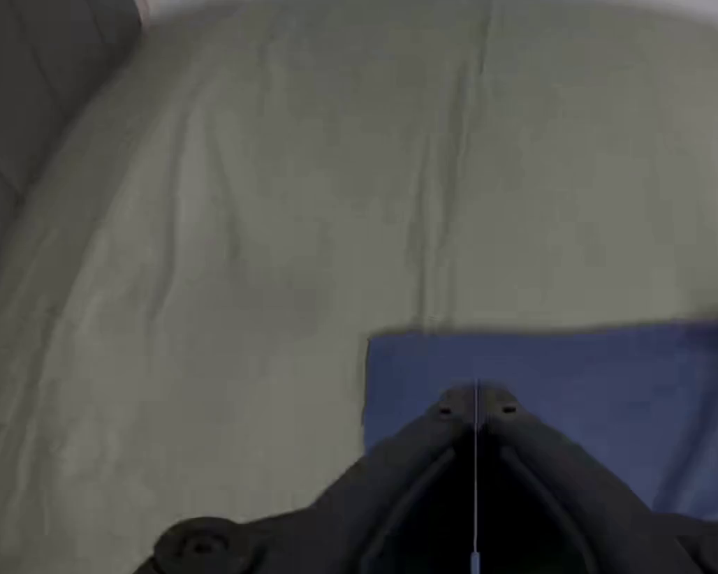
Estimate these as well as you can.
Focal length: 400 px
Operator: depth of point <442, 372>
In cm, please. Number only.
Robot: 25.8
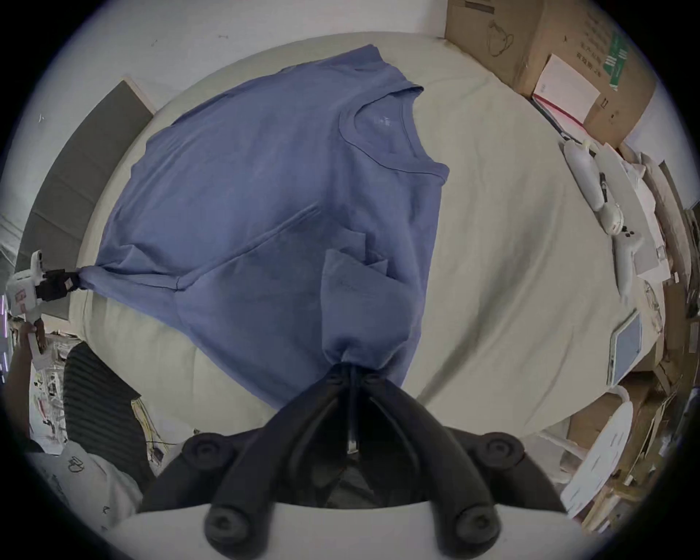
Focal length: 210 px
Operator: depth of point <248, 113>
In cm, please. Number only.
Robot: 18.4
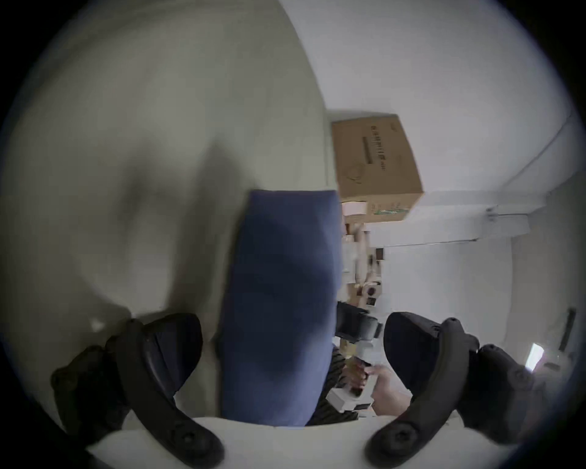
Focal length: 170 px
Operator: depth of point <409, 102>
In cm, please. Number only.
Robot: 70.7
